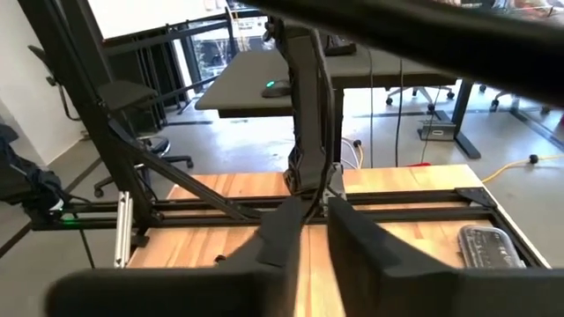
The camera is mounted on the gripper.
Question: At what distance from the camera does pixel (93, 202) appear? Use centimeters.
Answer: Around 69.2 cm

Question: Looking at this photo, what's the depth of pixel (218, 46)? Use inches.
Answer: Around 117.2 in

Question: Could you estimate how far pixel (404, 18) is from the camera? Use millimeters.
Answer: Around 67 mm

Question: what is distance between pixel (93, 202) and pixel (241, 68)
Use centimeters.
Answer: Around 66.2 cm

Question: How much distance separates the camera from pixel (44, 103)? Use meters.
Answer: Around 2.261 m

